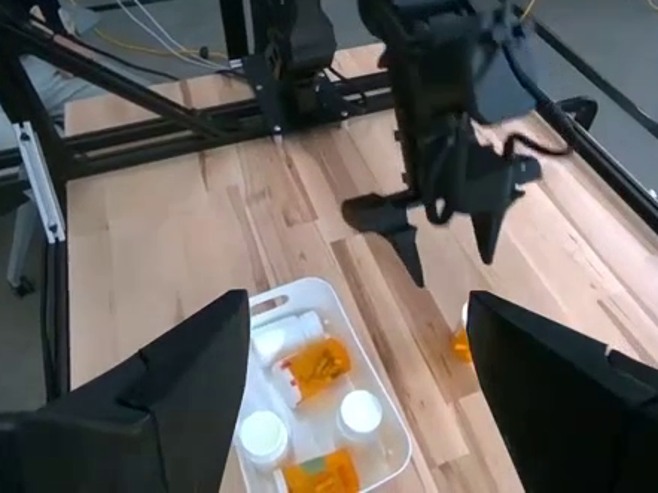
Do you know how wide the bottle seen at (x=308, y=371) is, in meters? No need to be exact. about 0.04 meters
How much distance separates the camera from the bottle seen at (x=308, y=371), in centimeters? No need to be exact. about 49 centimeters
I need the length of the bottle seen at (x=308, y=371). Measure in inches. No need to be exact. about 3 inches
